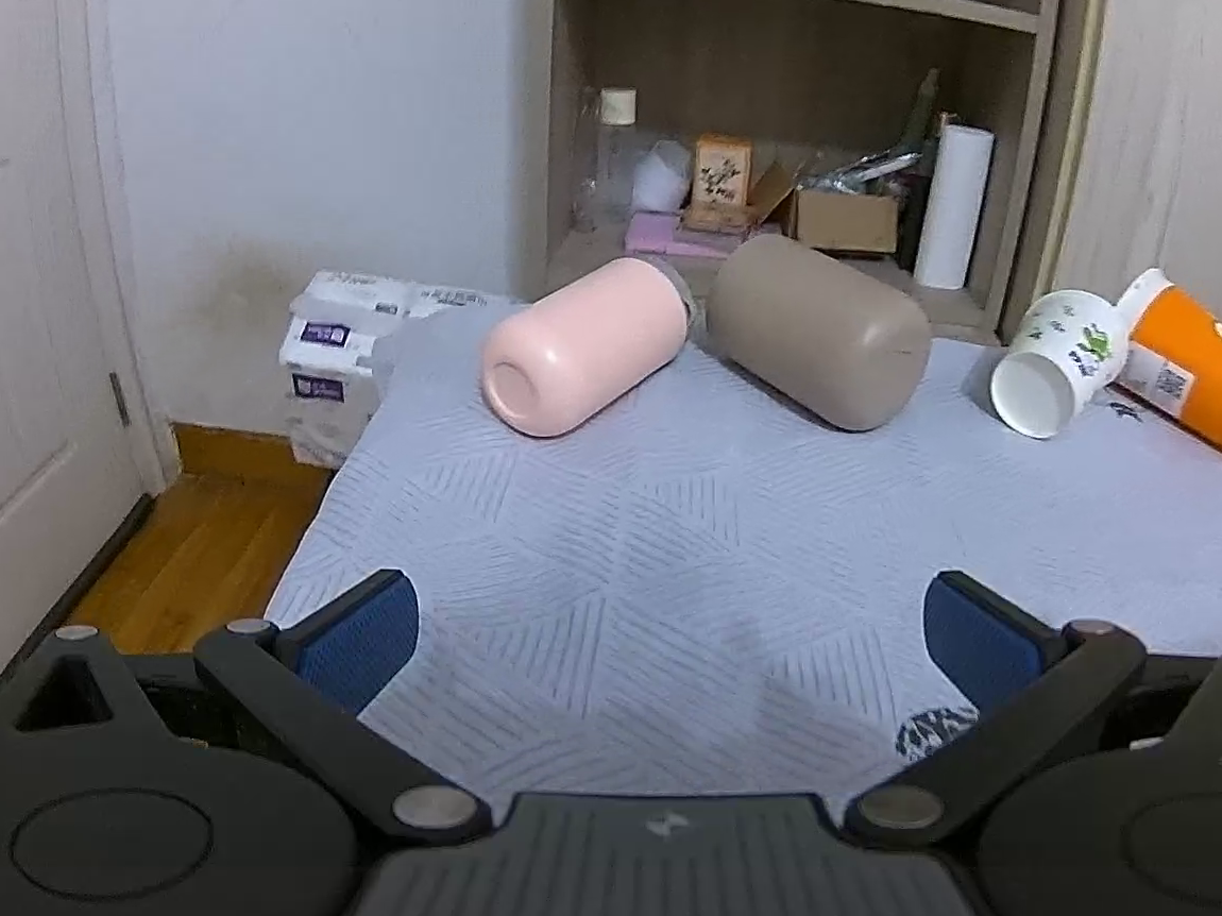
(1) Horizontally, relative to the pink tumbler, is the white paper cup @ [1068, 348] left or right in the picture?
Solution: right
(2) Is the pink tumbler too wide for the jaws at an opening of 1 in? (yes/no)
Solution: yes
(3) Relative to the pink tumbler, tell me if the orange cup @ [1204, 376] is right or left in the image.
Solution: right
